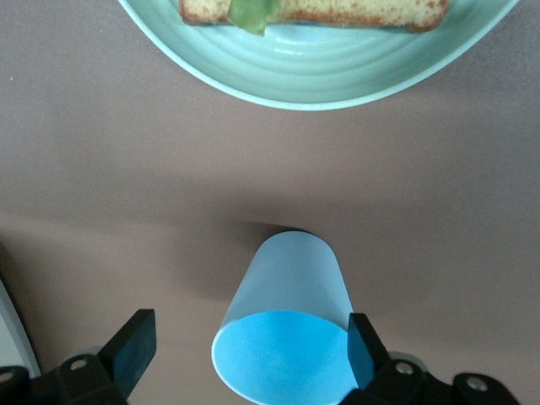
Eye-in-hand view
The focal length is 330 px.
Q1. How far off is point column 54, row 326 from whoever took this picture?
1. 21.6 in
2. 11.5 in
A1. 2.

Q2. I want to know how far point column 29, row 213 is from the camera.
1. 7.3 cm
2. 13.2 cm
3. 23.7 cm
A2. 3.

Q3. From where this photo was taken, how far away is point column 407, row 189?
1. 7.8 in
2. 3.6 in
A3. 1.

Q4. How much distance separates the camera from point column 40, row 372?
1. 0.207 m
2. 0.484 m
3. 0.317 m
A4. 3.

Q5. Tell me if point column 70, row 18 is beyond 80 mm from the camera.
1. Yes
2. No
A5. 1.

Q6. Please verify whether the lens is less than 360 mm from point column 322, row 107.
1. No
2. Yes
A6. 2.

